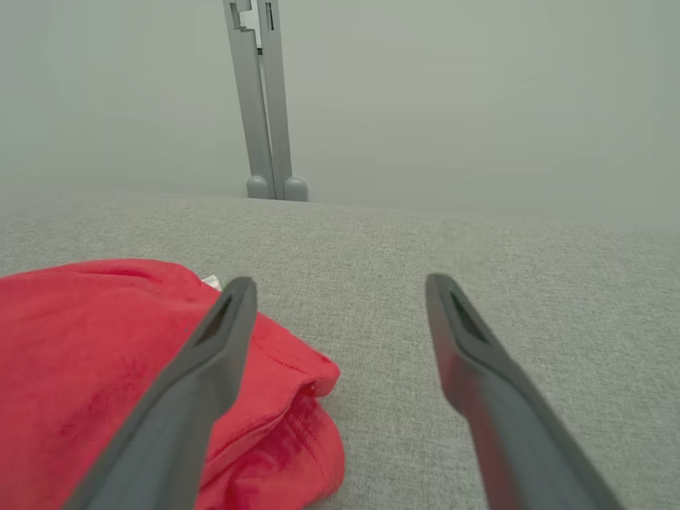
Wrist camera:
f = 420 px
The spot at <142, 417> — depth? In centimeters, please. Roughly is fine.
That's 7 cm.

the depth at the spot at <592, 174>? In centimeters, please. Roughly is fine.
Looks like 64 cm.

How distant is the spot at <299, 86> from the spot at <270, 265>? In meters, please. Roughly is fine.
It's about 0.41 m.

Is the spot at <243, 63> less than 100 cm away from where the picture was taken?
yes

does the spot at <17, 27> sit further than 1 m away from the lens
no

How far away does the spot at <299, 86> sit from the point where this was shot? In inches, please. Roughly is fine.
Its depth is about 25 in.

